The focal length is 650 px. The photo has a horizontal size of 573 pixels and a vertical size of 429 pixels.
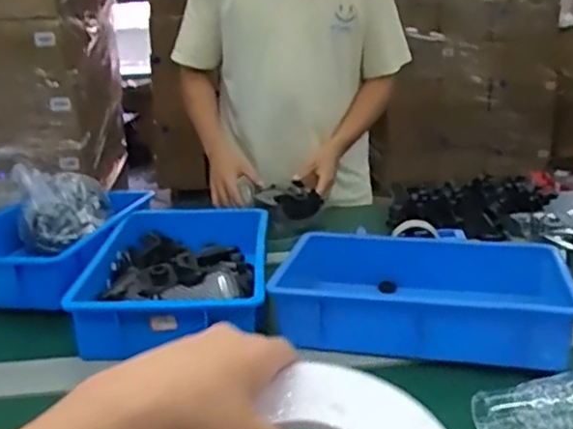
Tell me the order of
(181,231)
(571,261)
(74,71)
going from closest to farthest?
(571,261)
(181,231)
(74,71)

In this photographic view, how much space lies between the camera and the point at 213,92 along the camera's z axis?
1.558 meters

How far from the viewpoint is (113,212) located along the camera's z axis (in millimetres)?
1294

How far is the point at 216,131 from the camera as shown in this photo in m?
1.548

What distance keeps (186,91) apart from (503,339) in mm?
966

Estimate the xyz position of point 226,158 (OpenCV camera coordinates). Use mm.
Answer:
(-144, -135, 1545)

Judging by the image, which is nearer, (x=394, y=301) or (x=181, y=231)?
(x=394, y=301)

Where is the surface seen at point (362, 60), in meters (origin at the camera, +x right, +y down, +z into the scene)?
(0.185, -0.376, 1.550)

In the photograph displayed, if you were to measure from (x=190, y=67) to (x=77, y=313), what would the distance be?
2.889 ft

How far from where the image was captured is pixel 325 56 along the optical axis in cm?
155.4

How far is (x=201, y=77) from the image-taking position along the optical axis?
1547 mm

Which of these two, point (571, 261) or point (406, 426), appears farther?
point (571, 261)

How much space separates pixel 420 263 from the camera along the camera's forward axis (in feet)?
3.633

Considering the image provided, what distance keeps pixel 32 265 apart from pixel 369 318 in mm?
528

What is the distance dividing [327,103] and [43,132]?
3.860ft

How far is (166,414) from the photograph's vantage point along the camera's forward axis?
0.339 meters

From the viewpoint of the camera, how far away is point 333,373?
17.88 inches

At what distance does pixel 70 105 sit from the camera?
230.7cm

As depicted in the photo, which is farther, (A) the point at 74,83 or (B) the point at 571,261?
(A) the point at 74,83

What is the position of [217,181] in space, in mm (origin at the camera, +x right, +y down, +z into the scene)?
(-164, -81, 1536)

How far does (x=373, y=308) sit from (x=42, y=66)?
1.671m

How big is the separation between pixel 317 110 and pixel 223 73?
0.844 ft

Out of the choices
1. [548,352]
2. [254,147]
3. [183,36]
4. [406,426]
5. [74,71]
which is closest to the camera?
[406,426]
